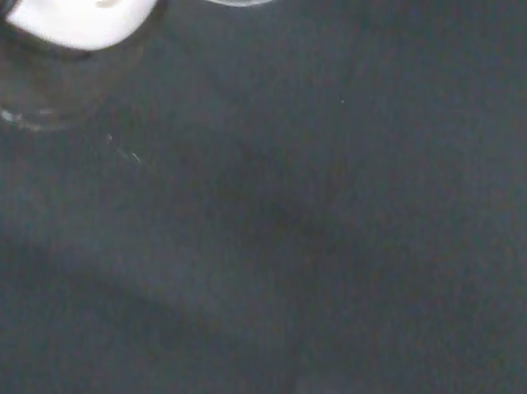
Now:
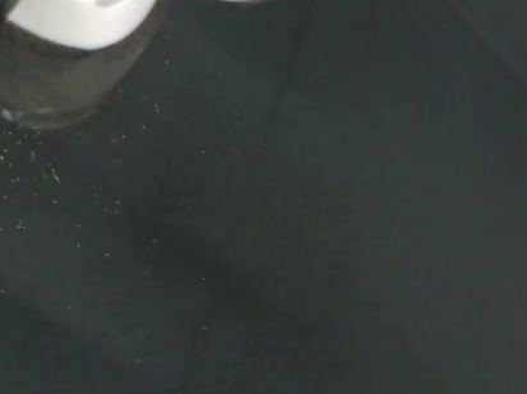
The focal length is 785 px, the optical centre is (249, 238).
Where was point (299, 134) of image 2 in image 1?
[382, 81]
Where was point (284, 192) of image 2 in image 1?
[374, 141]
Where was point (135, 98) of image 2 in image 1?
[204, 68]
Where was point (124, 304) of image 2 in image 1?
[221, 272]
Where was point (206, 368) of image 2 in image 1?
[317, 329]
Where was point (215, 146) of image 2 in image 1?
[294, 104]
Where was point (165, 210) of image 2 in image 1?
[250, 175]
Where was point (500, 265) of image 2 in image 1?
out of view
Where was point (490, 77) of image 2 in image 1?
out of view
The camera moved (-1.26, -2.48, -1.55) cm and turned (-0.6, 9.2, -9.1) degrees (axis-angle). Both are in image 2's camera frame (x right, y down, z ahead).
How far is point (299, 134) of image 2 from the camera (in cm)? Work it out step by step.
Same point in image 1: (382, 81)
Lens distortion: small
Corrected for the turn = (382, 81) rotated by (0.6, -9.2, 9.1) degrees = (279, 88)
Parallax in y = 88 - 134 = -46 px
Pixels from centre = 88 - 238 = -150 px
Depth = (focal length · move down - pixels from centre · move ahead) / parallax = (785 · (-2.48) - (-150) · (-1.55)) / (-46) = (-1946.8 - 232.5) / (-46) = -2179.3 / (-46) = 47.4 cm
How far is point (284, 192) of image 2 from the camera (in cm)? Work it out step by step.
Same point in image 1: (374, 141)
Lens distortion: small
Corrected for the turn = (374, 141) rotated by (0.6, -9.2, 9.1) degrees = (262, 145)
Parallax in y = 145 - 192 = -47 px
Pixels from centre = 145 - 238 = -93 px
Depth = (focal length · move down - pixels from centre · move ahead) / parallax = (785 · (-2.48) - (-93) · (-1.55)) / (-47) = (-1946.8 - 144.15) / (-47) = -2090.95 / (-47) = 44.5 cm
